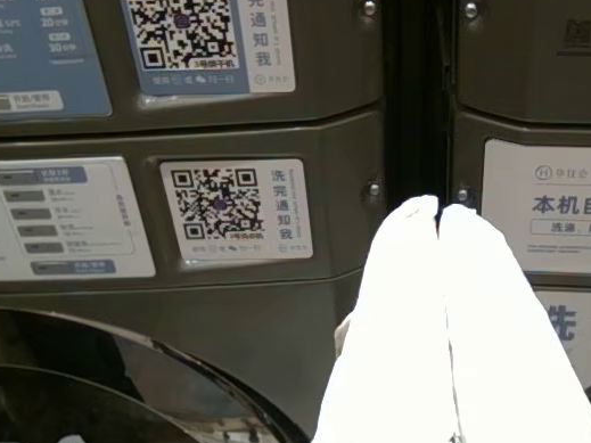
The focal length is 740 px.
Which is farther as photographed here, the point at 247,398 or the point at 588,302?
the point at 247,398

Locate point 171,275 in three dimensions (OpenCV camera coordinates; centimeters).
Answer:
(-9.7, 4.3, 59.9)

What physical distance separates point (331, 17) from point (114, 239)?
235 mm

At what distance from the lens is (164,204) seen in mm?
563

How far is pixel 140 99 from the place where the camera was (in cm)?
51.5

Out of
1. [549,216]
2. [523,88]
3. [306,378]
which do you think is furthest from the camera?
[306,378]

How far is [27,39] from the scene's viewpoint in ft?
1.620

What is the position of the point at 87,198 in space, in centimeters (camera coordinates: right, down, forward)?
(-15.0, -1.5, 56.2)

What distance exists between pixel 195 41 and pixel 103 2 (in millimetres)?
58

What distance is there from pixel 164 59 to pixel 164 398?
1.081 feet

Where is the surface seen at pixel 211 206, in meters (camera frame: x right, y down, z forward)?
(-0.062, -0.010, 0.563)

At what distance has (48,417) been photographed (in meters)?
0.736

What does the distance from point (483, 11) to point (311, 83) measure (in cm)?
11.8

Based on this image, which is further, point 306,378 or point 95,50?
point 306,378

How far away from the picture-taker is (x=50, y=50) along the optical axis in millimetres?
496

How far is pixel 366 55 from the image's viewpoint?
0.507 meters

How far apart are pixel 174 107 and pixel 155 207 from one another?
0.084m

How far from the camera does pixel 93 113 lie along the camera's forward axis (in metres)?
0.520

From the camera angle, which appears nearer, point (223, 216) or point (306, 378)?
point (223, 216)

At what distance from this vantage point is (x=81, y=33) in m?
0.488

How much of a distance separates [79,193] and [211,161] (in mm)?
100

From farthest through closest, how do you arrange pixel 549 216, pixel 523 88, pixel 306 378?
pixel 306 378 → pixel 549 216 → pixel 523 88

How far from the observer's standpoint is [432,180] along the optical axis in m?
0.587
